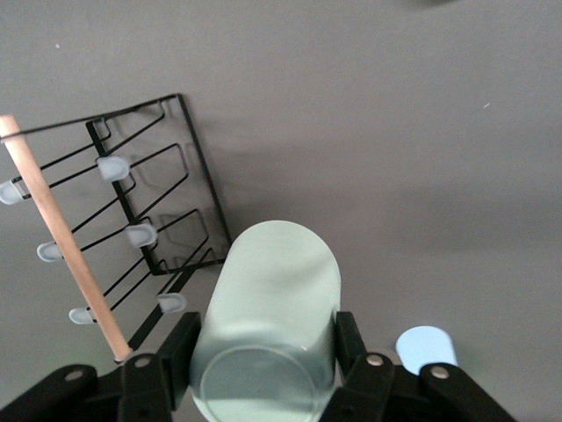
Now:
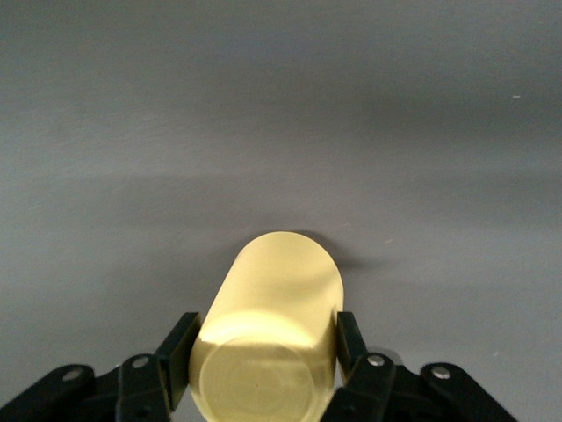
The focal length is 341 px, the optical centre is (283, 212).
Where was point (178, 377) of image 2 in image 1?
on the gripper
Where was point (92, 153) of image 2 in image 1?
out of view
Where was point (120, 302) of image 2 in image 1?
out of view
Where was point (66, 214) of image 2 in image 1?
out of view
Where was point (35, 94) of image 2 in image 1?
out of view
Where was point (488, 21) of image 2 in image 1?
out of view
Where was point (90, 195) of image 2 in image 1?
out of view
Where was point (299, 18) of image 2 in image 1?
out of view
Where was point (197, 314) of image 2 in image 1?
on the gripper
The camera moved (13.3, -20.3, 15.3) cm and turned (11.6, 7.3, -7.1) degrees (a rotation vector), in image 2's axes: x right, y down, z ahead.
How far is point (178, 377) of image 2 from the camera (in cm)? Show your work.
Match in image 1: it moves with the camera, so can't triangulate
Depth ≈ 13.0 cm
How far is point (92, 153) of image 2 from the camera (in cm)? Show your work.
Match in image 1: out of view, so can't triangulate
Depth ≈ 21.1 cm
